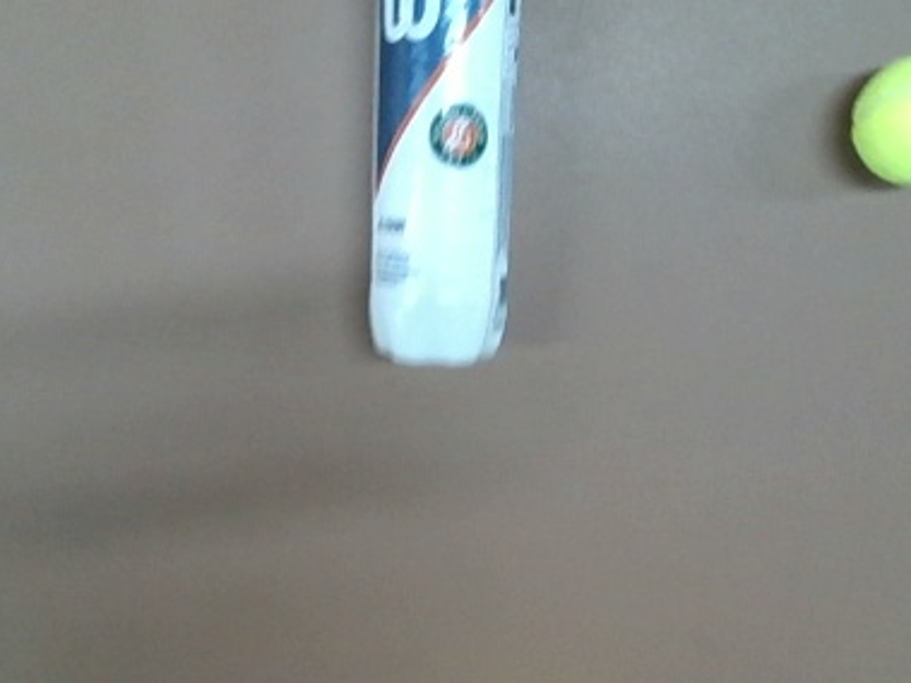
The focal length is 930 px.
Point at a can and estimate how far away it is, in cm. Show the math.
Pixel: (443, 140)
Opposite edges: (375, 142), (511, 146)
Size in pixels = sqrt((511 - 375)^2 + (146 - 142)^2) = 136 px
Physical size: about 6.9 cm
Depth = focal length * physical size / size in pixels = 930 * 6.9 / 136 = 47.2 cm
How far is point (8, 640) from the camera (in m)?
0.601
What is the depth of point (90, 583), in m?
0.590
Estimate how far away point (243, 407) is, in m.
0.559
